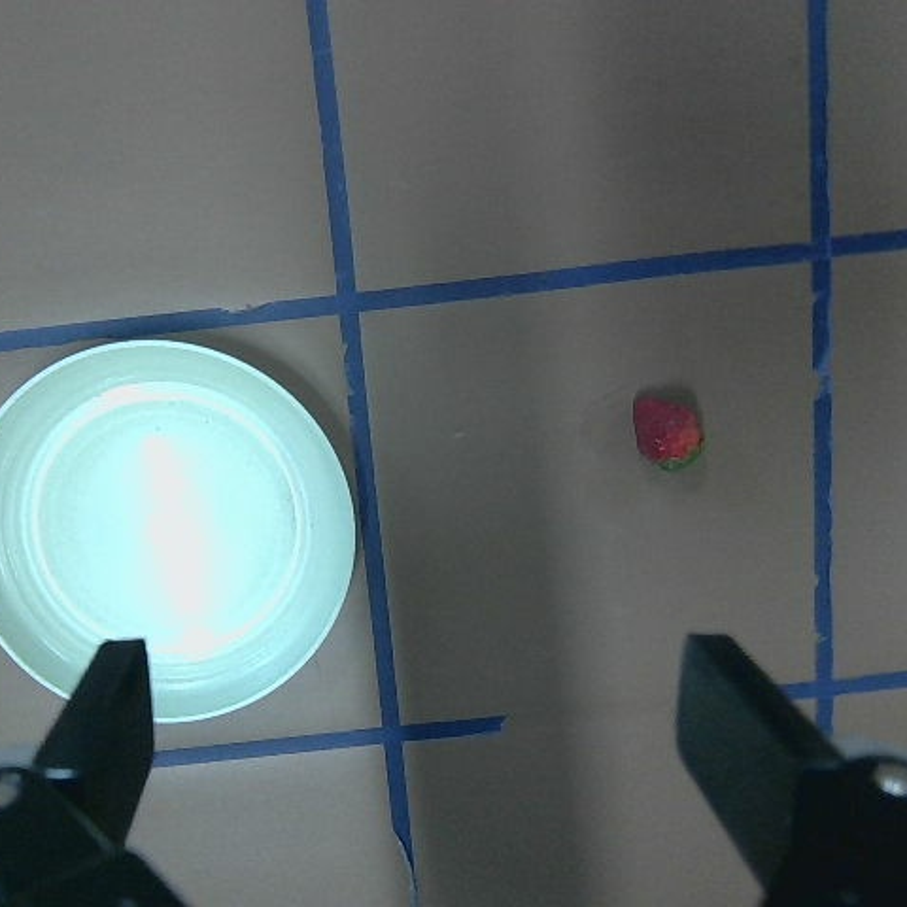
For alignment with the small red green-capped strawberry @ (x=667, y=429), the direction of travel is right.
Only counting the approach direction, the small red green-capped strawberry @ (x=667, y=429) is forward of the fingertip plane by 27.9 cm.
